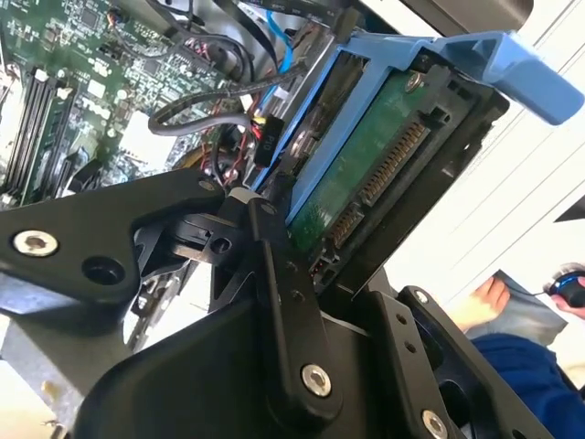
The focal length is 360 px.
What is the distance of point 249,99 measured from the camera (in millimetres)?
286

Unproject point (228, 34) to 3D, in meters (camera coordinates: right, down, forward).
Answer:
(-0.054, -0.161, 0.315)

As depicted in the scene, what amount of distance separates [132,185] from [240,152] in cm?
21.6

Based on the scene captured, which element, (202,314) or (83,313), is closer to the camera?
(83,313)

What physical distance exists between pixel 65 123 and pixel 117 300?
353mm

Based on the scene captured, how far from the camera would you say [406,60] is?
0.332 feet

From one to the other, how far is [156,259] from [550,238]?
0.63 meters

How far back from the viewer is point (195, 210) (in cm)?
10.3

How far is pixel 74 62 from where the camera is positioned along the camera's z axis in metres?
0.32

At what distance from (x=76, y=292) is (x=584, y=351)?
2.47m

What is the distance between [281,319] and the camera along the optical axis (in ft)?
0.24

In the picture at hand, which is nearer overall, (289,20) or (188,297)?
(289,20)

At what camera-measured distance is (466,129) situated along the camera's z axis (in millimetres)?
88

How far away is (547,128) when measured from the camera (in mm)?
372

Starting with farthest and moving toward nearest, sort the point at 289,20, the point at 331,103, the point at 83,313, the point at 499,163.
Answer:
the point at 499,163
the point at 289,20
the point at 331,103
the point at 83,313

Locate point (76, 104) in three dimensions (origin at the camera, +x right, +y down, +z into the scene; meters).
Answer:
(-0.204, -0.107, 0.340)

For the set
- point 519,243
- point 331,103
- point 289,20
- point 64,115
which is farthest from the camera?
point 519,243

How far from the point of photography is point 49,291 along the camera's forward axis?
0.06 meters

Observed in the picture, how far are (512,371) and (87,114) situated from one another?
871mm

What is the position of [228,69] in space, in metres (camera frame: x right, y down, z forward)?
(-0.057, -0.136, 0.329)

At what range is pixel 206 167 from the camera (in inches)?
12.26

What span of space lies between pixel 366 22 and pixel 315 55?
3.6 cm
